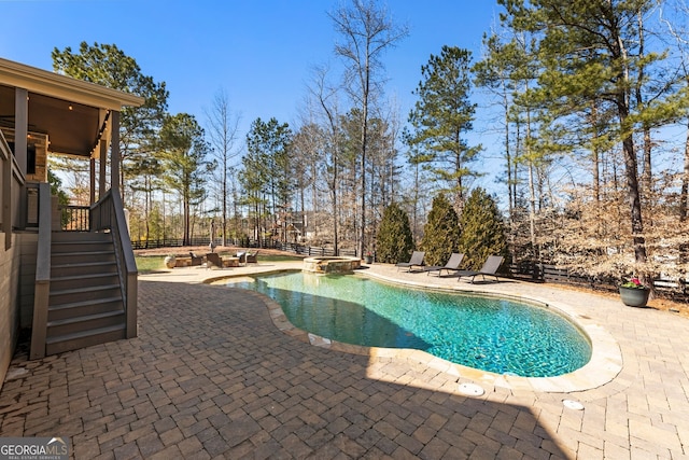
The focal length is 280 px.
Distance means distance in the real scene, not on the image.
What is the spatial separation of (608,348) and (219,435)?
5.21m

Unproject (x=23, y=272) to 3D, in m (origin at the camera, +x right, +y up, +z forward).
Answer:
(-4.79, -0.63, 4.14)

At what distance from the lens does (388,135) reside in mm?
19953

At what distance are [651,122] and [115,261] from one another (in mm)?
11386

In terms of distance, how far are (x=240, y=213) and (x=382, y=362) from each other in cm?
2941

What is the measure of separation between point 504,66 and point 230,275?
14478mm

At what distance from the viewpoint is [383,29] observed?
46.9 feet

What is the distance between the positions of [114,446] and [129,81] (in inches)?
821

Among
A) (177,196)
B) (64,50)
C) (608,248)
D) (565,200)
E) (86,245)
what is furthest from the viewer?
(177,196)

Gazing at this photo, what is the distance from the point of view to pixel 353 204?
1931 centimetres

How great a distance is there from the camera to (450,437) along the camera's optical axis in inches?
86.3

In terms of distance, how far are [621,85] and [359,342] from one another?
28.3 ft

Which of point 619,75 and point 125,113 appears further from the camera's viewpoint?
point 125,113

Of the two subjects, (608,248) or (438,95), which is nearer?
(608,248)

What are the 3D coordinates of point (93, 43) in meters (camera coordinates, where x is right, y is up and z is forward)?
(-13.38, 9.91, 14.77)

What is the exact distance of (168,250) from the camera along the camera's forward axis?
61.9ft

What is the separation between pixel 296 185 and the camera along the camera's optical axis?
25484mm

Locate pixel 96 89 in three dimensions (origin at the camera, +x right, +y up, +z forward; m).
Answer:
(-4.75, 2.68, 5.30)

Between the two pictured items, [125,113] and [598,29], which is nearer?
[598,29]

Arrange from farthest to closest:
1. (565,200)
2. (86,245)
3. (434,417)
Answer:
(565,200) → (86,245) → (434,417)

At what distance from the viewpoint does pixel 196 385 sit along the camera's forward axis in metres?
2.91

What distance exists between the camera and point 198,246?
2272 cm

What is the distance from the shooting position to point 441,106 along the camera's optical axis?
15047 millimetres
